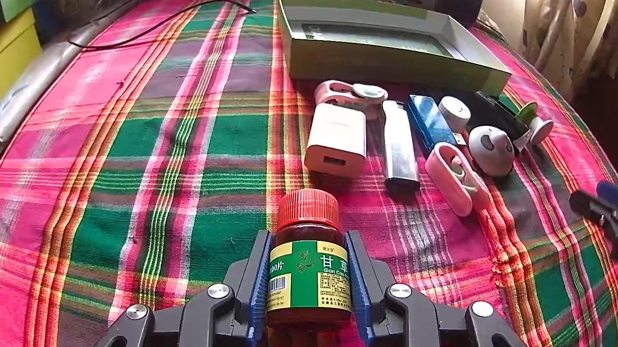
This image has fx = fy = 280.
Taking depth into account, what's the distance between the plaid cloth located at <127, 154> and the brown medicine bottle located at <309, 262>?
approx. 14.2 cm
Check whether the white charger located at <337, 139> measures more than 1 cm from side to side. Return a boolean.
true
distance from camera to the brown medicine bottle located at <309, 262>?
approx. 9.0 cm
